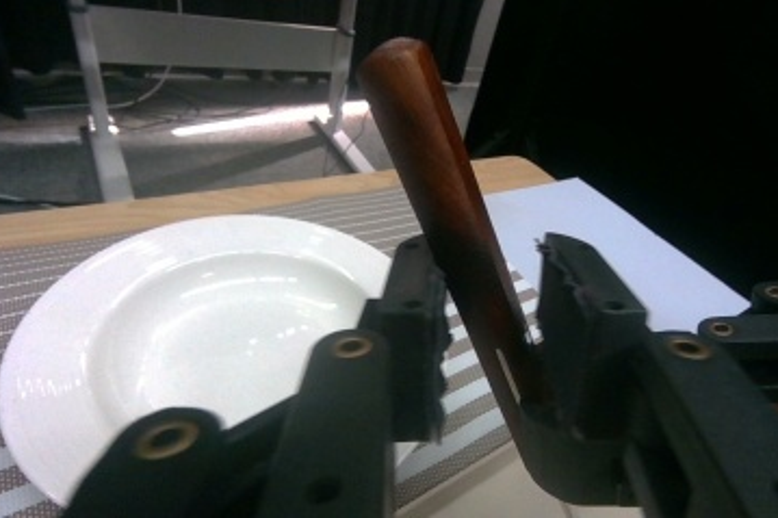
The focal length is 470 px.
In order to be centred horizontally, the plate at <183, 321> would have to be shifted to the right.
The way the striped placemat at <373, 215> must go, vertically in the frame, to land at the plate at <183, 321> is down.
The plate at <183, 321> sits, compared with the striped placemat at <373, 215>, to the left in the photo.
